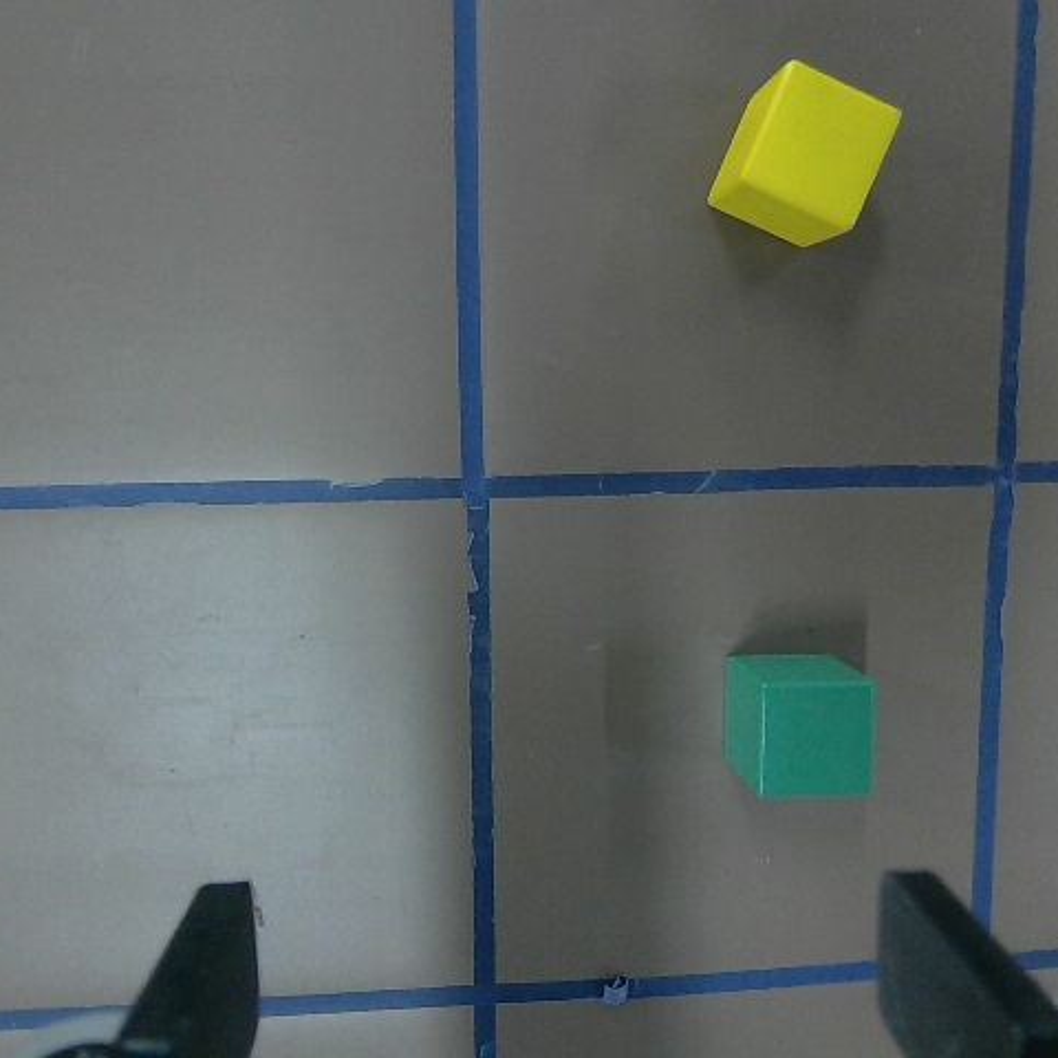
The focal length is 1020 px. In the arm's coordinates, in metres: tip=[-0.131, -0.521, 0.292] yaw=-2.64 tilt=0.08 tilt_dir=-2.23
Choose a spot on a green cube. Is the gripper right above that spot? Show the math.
Green cube: at (799, 726)
Going straight down, the gripper lands at: (462, 609)
Error right in the picture ≈ 0.136 m
Error up in the picture ≈ -0.045 m
Picture right, in the arm's axes = (cos(yaw), sin(yaw)) = (cos(-2.64), sin(-2.64)) = (-0.877, -0.481)
Picture up, in the arm's axes = (-sin(yaw), cos(yaw)) = (0.481, -0.877)
Move = error right · picture right + error up · picture up = 0.136 · (-0.877, -0.481) + (-0.045) · (0.481, -0.877) = (-0.141, -0.026) m
New position = tip + move = (-0.131, -0.521) + (-0.141, -0.026) = (-0.272, -0.547) m
Distance to move = √((-0.141)² + (-0.026)²) = 0.143 m
Lined up (within 0.02 m)? 0.143 ≥ 0.02, so no
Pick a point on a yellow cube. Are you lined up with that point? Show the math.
Yellow cube: at (807, 148)
Going straight down, the gripper lands at: (462, 609)
Error right in the picture ≈ 0.135 m
Error up in the picture ≈ 0.184 m
Picture right, in the arm's axes = (cos(yaw), sin(yaw)) = (cos(-2.64), sin(-2.64)) = (-0.877, -0.481)
Picture up, in the arm's axes = (-sin(yaw), cos(yaw)) = (0.481, -0.877)
Move = error right · picture right + error up · picture up = 0.135 · (-0.877, -0.481) + 0.184 · (0.481, -0.877) = (-0.030, -0.226) m
New position = tip + move = (-0.131, -0.521) + (-0.030, -0.226) = (-0.161, -0.747) m
Distance to move = √((-0.030)² + (-0.226)²) = 0.228 m
Lined up (within 0.02 m)? 0.228 ≥ 0.02, so no
